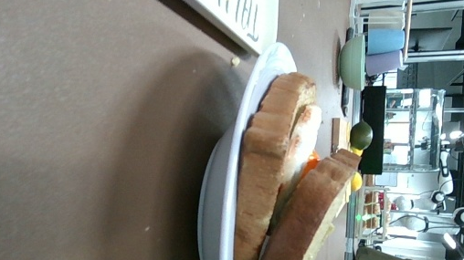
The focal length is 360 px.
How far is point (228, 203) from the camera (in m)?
0.15
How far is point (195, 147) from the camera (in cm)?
20.6
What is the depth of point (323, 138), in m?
0.69
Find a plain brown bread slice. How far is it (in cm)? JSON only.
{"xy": [291, 92], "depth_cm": 18.6}
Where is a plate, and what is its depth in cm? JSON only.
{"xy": [212, 216], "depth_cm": 17.7}
